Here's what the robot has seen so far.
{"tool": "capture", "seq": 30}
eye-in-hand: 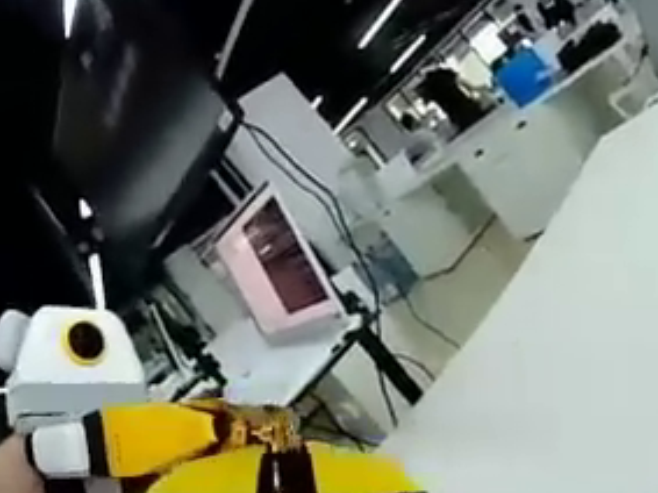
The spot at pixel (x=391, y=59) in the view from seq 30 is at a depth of 5.342 metres.
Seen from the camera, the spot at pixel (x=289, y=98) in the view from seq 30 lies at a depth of 4.807 metres.
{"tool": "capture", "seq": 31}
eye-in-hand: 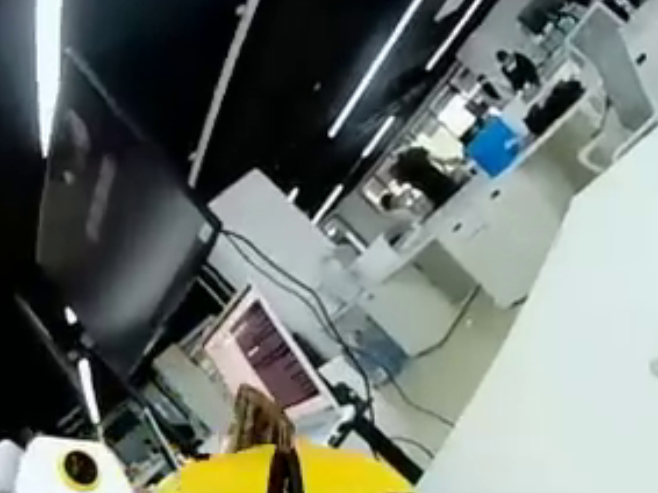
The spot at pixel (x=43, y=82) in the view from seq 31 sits 1.869 metres from the camera.
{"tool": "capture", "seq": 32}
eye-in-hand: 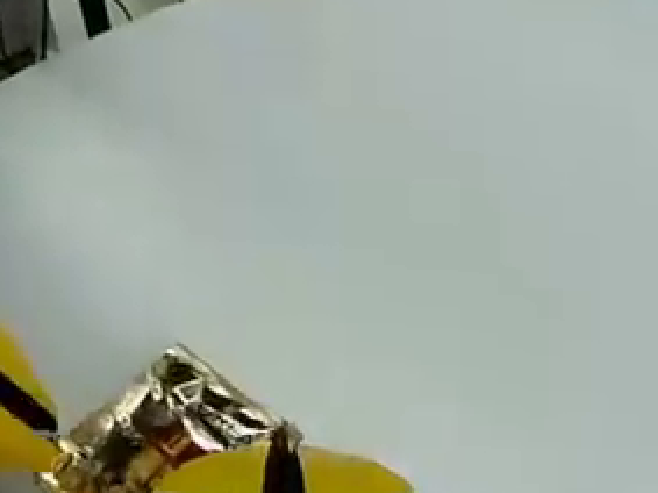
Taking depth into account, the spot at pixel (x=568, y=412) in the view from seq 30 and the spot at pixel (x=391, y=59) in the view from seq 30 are 5.471 metres apart.
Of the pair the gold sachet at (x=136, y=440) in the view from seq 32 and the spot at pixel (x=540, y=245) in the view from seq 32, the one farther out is the spot at pixel (x=540, y=245) in the view from seq 32.
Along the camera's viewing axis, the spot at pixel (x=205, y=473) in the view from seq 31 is 0.093 metres out.
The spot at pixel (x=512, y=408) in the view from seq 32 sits 0.136 metres from the camera.
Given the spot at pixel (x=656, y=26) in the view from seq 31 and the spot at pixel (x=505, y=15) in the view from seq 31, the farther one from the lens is the spot at pixel (x=505, y=15) in the view from seq 31.
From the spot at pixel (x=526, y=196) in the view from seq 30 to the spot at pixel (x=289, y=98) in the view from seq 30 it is 2.825 metres.
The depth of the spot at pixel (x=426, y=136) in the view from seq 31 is 5.039 metres.
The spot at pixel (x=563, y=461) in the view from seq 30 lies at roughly 0.349 metres from the camera.
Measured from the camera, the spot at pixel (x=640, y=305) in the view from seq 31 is 0.506 metres away.
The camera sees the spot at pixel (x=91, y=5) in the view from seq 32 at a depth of 0.546 metres.
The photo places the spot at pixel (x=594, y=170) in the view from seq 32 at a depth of 0.219 metres.
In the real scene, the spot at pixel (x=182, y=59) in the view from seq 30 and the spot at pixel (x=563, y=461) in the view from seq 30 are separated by 0.589 metres, point to point.
